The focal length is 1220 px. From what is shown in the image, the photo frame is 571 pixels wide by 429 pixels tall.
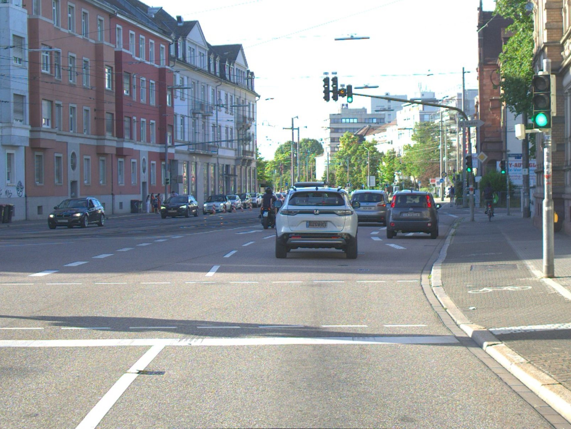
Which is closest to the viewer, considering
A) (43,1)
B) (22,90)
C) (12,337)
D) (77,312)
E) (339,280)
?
(12,337)

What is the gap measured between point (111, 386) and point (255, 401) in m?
1.27

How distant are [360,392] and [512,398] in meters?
1.13

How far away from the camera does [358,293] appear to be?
17.5m

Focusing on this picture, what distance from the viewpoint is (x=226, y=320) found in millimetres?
14047

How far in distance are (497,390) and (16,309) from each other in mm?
7241

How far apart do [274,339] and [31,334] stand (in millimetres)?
2475

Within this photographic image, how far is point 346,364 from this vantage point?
10.7 meters

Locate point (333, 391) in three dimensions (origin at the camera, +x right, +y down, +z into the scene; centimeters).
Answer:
(37, 133, 930)

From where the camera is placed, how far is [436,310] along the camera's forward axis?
15447 millimetres

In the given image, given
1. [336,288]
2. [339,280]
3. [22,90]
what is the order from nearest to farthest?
[336,288] < [339,280] < [22,90]

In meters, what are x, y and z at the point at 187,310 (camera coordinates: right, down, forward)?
(-1.20, 1.16, 14.91)

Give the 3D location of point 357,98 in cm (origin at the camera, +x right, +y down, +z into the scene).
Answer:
(340, -542, 5765)

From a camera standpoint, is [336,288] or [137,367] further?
[336,288]

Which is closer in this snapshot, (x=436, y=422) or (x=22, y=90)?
(x=436, y=422)

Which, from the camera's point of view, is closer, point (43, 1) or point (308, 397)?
point (308, 397)

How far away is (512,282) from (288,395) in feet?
32.9

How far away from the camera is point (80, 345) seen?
11677mm

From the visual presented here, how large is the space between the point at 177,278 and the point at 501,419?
12.0m

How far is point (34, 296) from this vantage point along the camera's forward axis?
16.4 meters

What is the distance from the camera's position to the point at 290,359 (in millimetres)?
10933

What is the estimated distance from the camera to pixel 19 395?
894cm

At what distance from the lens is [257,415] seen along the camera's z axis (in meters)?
8.26
